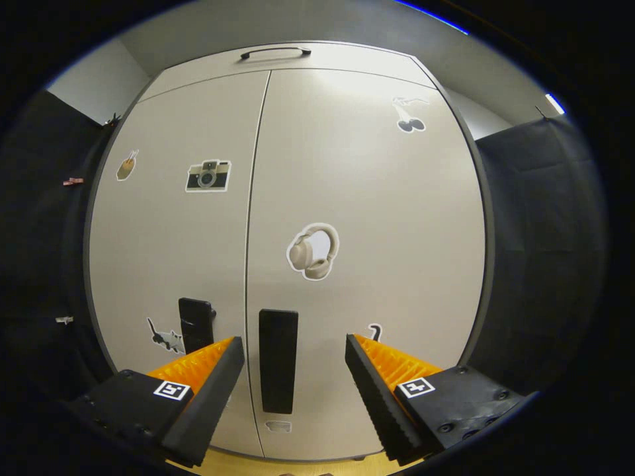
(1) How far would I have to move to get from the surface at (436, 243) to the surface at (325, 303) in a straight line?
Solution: 0.118 m
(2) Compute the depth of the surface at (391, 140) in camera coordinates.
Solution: 0.184 m
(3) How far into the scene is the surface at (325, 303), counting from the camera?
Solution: 0.168 m
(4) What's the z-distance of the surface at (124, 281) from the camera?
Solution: 0.162 m
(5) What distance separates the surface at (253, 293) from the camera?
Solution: 0.167 m
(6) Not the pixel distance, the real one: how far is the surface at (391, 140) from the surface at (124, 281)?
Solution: 0.339 m
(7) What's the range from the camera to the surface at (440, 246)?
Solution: 0.176 m
